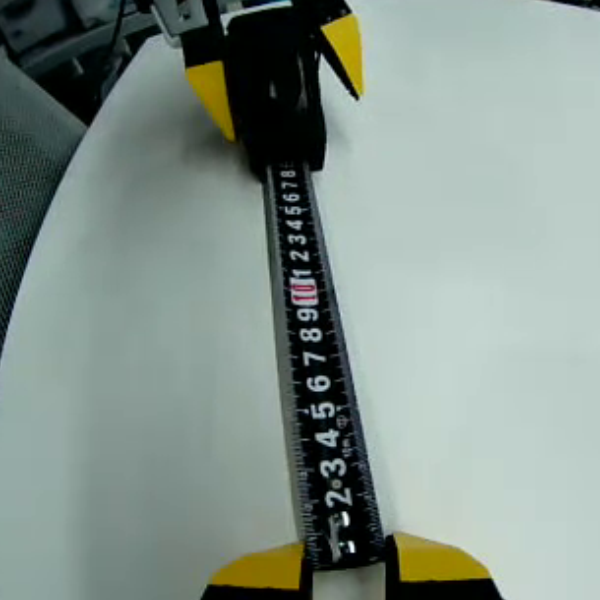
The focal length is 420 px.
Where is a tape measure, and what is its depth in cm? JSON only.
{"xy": [343, 538], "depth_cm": 11.6}
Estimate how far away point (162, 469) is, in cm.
14.1
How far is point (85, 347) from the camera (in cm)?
16.9
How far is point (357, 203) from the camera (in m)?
0.199
